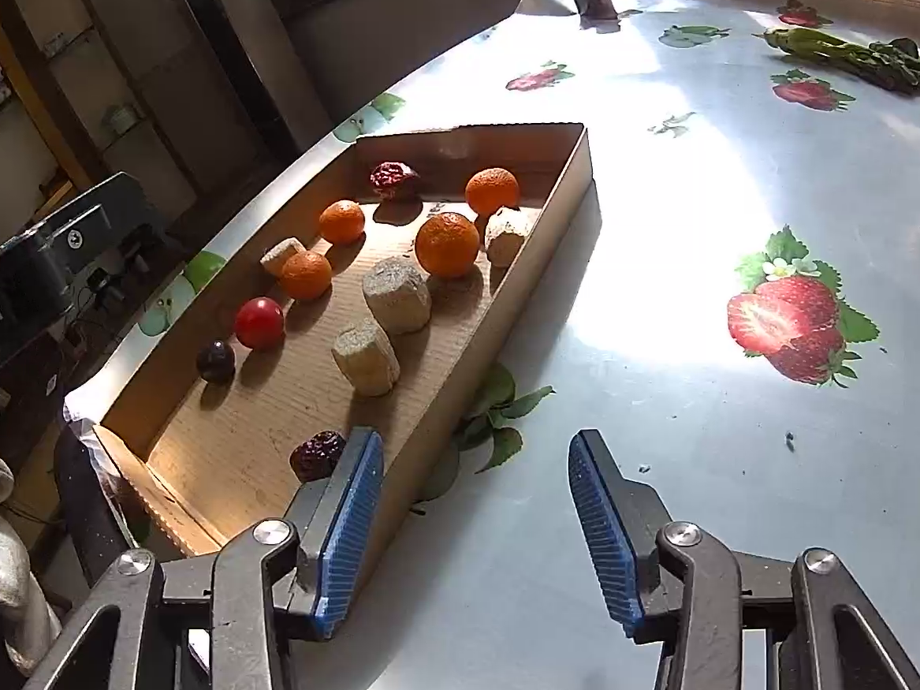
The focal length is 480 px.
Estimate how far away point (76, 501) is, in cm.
23.5
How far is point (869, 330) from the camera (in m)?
0.161
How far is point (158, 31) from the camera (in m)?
1.375
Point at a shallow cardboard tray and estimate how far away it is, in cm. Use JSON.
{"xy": [528, 274], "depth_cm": 23.1}
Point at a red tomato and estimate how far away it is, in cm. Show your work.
Position in the image: (260, 322)
Edges: (259, 296), (259, 352)
Size in pixels = 352 - 296 = 56 px
Physical size ≈ 3.3 cm
Distance = focal length · physical size / size in pixels = 480 · 3.3 / 56 = 28.3 cm
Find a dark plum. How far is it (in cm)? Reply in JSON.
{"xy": [217, 361], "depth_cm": 26.5}
